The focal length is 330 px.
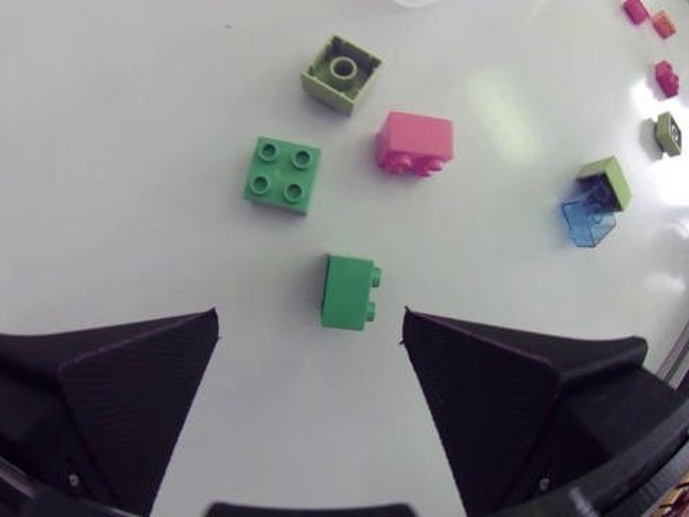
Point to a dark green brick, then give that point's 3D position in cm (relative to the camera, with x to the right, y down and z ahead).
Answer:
[352, 292], at (0.4, 1.5, 14.0)

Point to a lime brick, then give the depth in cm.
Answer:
[340,72], 15.0 cm

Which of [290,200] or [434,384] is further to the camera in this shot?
[290,200]

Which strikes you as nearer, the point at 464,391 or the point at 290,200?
the point at 464,391

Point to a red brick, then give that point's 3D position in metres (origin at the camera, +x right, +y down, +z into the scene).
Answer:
(416, 142), at (0.034, -0.051, 0.138)

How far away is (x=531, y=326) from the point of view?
0.182 m

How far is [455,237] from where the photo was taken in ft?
0.571

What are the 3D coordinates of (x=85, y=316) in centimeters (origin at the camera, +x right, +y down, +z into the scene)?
(-16.5, 4.2, 15.9)

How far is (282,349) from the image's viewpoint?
0.557 feet

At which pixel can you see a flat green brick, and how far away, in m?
(283,173), 0.145 m

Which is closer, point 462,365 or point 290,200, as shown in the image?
point 462,365

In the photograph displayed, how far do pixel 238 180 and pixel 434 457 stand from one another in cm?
21.1

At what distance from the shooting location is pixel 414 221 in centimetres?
17.1

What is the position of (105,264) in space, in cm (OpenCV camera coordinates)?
(-14.3, 0.7, 15.8)

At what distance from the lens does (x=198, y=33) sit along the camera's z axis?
153mm

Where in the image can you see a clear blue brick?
(589,220)

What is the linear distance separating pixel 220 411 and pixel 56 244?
0.507 ft

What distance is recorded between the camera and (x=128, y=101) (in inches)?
5.99

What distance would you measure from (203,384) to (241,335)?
4.1 cm

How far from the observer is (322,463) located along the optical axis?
177mm

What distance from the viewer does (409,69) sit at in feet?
0.544

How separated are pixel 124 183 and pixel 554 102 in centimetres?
28.9
